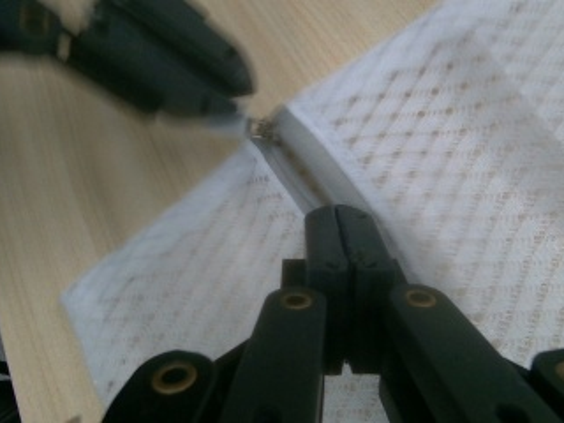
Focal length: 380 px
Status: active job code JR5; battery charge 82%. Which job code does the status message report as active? JR5
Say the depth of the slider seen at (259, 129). Close to 12.7 centimeters.
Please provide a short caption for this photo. Robotic grippers handling a white mesh zip bag
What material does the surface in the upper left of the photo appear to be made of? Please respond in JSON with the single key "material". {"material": "wood or wood-effect laminate"}
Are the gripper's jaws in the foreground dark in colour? Yes, they are dark.
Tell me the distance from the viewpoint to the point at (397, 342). Around 6.0 centimeters.
